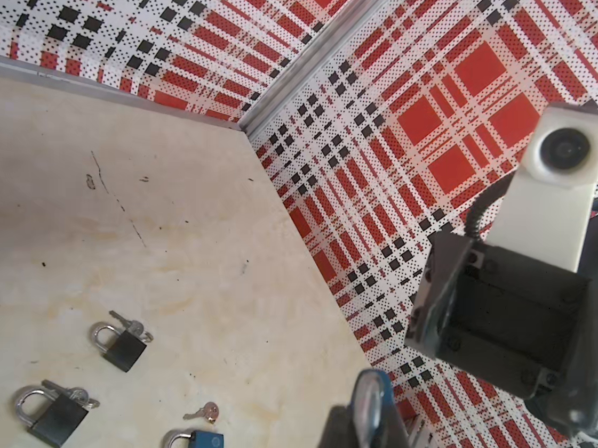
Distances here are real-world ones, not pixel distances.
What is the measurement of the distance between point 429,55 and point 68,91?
1.975 ft

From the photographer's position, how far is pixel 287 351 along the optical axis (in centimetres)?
58.4

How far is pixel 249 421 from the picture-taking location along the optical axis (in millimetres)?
478

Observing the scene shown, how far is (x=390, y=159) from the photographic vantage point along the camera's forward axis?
28.95 inches

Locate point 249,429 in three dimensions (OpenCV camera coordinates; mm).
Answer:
(-57, 240, 471)

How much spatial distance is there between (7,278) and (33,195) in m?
0.101

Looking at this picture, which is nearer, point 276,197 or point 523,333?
point 523,333

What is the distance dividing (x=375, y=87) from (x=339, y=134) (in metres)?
0.122

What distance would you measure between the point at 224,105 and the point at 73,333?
0.546m

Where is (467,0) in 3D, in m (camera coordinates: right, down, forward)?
(0.317, -0.395, 0.633)

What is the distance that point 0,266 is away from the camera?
0.399 m

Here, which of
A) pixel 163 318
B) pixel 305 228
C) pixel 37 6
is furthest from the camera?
pixel 305 228

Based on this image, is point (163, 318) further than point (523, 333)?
Yes

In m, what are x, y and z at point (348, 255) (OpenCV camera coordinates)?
(0.117, 0.066, 0.806)

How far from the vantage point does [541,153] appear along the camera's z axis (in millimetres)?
167

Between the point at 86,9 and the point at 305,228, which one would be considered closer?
the point at 86,9

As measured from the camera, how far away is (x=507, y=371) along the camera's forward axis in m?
0.173

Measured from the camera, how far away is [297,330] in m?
0.627

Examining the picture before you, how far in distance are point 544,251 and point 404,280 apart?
0.584m

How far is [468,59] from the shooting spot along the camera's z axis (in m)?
0.638

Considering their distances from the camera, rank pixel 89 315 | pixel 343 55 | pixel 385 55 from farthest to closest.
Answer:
pixel 343 55, pixel 385 55, pixel 89 315

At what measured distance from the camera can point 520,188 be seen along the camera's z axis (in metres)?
0.177

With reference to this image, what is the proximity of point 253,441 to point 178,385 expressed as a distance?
4.51 inches
